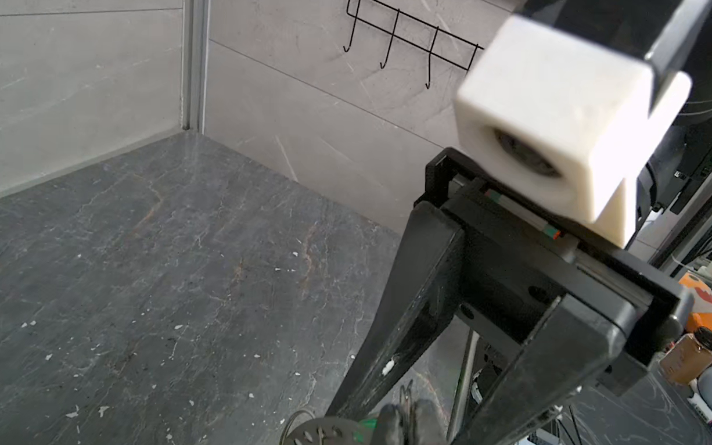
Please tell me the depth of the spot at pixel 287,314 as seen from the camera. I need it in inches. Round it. 23 in
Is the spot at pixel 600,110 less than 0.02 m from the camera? nope
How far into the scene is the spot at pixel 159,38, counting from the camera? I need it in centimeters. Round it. 79 cm
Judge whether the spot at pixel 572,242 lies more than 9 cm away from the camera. yep
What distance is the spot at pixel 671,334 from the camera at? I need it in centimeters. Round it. 11 cm
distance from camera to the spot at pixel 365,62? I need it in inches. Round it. 29 in
